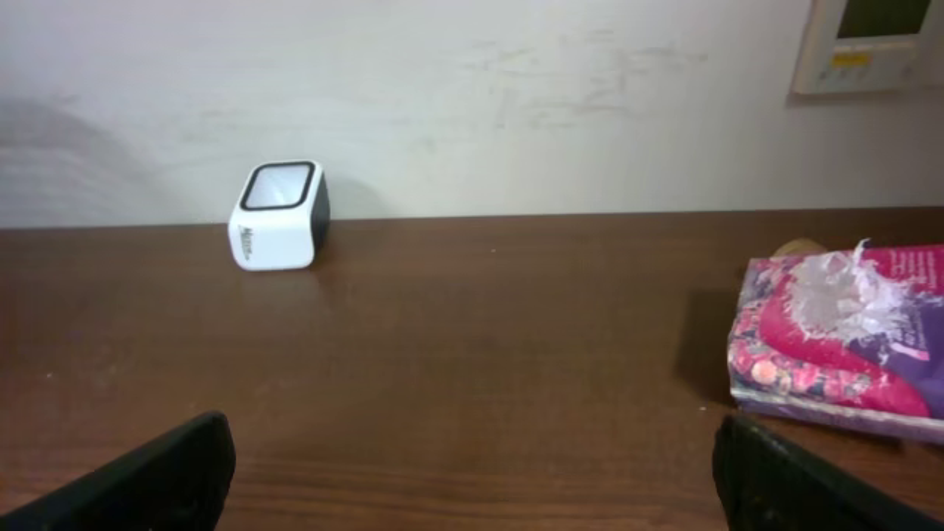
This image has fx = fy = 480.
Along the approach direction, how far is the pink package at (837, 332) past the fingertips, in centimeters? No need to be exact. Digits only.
17
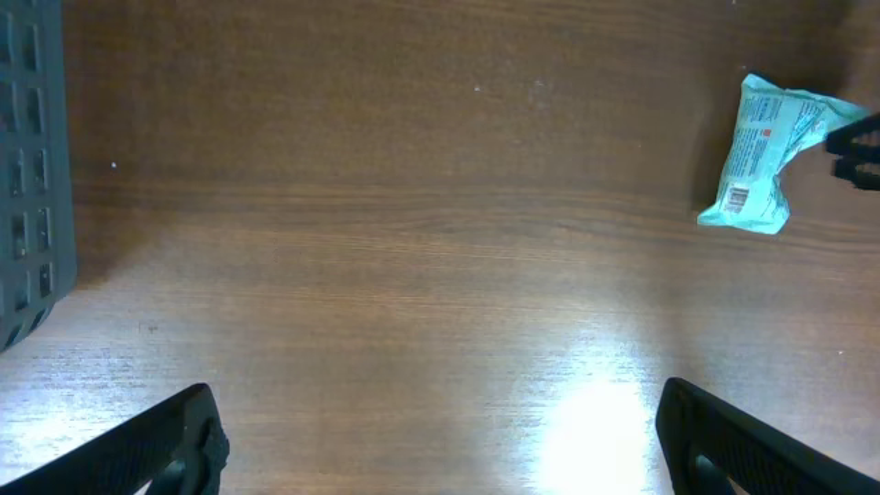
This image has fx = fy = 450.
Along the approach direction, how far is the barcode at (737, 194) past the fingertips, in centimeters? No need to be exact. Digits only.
28
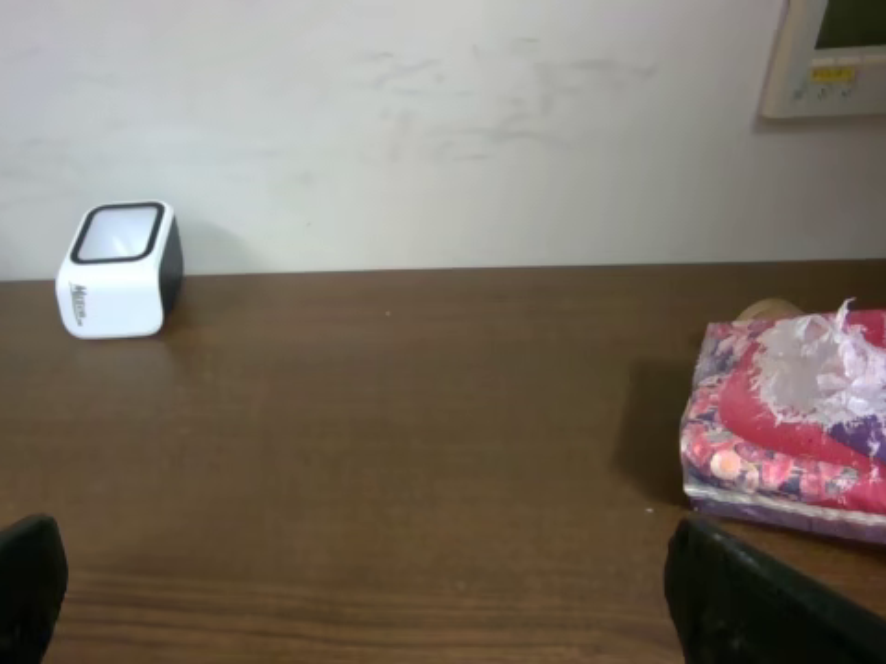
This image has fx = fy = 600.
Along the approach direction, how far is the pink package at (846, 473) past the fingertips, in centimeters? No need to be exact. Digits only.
14
